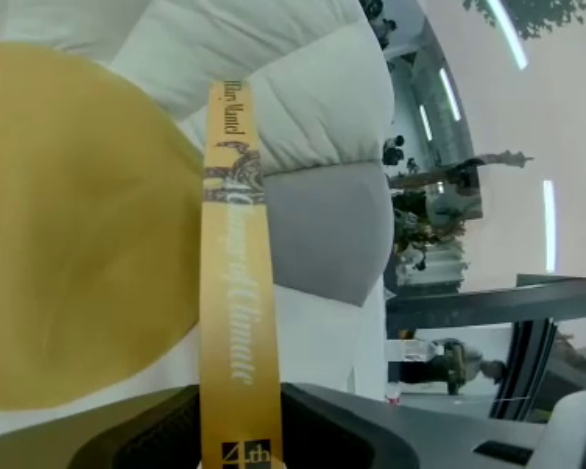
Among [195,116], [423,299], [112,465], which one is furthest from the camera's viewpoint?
[423,299]

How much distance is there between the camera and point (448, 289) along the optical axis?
2.951 ft

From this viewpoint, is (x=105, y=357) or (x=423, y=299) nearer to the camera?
(x=105, y=357)

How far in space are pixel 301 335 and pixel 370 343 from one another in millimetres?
461

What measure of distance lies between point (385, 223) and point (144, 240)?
1.243 ft

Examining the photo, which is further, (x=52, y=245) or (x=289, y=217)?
(x=289, y=217)

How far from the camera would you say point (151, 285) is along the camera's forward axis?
18.2cm

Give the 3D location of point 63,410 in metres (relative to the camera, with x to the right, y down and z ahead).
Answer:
(-0.160, 0.124, 0.085)

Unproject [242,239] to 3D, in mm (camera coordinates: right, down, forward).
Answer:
(-21, 2, 98)

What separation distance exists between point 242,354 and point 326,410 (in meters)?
0.036

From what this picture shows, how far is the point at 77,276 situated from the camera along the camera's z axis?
0.126 meters

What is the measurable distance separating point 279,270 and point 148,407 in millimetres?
300

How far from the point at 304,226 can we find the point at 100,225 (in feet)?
0.892

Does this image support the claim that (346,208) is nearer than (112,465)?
No

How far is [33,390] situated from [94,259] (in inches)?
4.38

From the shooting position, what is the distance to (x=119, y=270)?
0.159m

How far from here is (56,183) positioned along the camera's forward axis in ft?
0.419

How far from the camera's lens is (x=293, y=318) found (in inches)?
12.81

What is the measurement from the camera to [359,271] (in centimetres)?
39.6

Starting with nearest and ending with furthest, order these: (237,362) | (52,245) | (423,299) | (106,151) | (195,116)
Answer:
1. (237,362)
2. (52,245)
3. (106,151)
4. (195,116)
5. (423,299)

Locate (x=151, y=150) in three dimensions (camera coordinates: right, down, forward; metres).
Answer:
(-0.150, -0.100, 0.226)

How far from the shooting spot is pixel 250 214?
10.4cm

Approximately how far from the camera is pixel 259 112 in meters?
0.317
